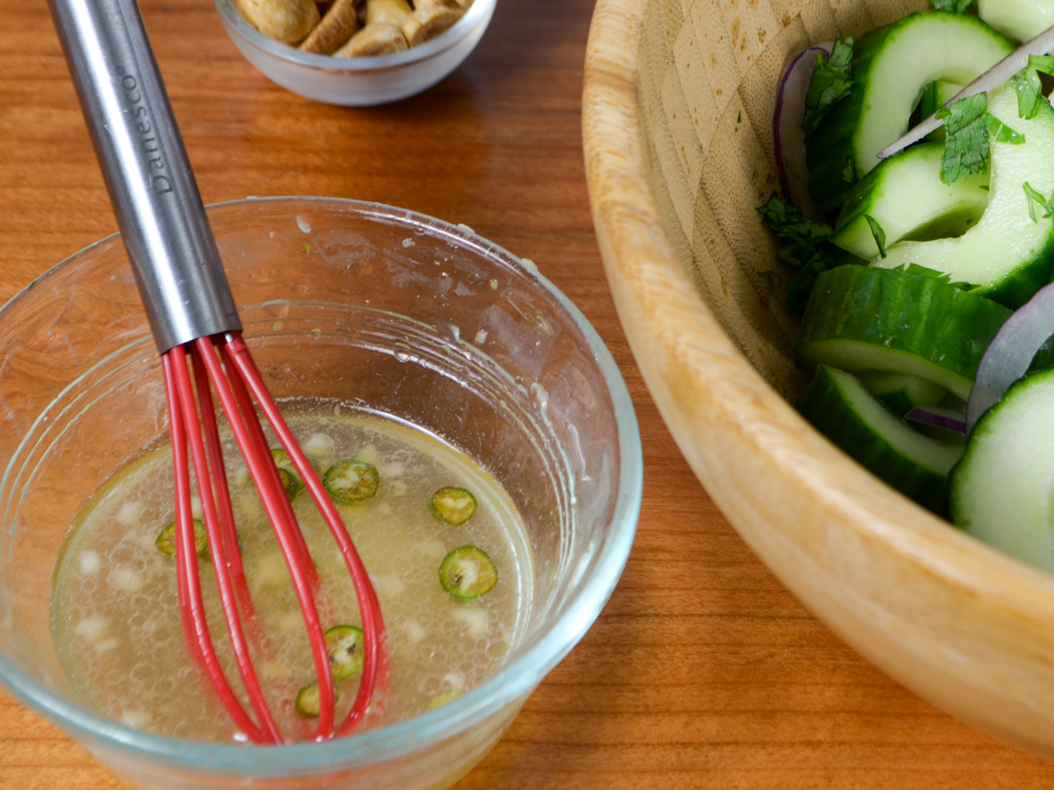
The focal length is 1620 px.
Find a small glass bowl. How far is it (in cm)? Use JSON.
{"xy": [359, 68], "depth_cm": 37.2}
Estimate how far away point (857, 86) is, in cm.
33.7
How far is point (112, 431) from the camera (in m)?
0.314
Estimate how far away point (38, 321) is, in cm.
30.3
